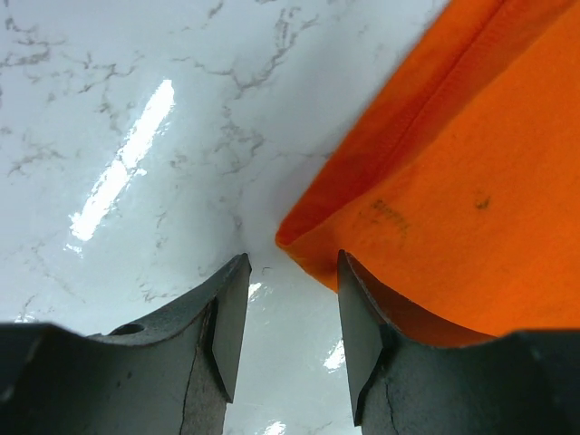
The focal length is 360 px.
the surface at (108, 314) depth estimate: 0.15m.
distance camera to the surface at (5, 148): 0.12m.
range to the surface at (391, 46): 0.14m.
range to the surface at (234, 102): 0.13m.
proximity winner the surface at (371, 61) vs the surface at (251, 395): The surface at (371, 61).
